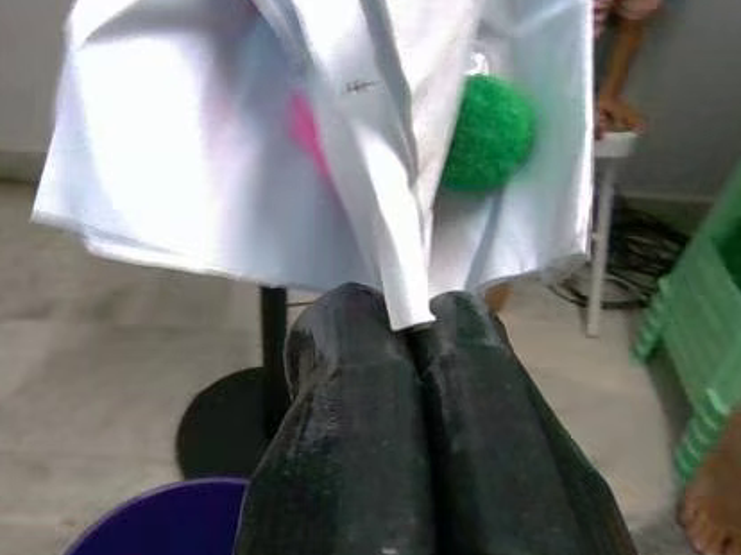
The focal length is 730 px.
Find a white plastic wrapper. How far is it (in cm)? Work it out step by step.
Location: (217, 36)
Edges: (63, 74), (590, 102)
Size in pixels = sqrt((590 - 63)^2 + (102 - 74)^2) = 528 px
True size ≈ 9.2 cm
Distance = focal length * true size / size in pixels = 730 * 9.2 / 528 = 12.7 cm
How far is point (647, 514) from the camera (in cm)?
101.4
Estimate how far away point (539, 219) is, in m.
0.126
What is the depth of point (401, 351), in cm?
7.8
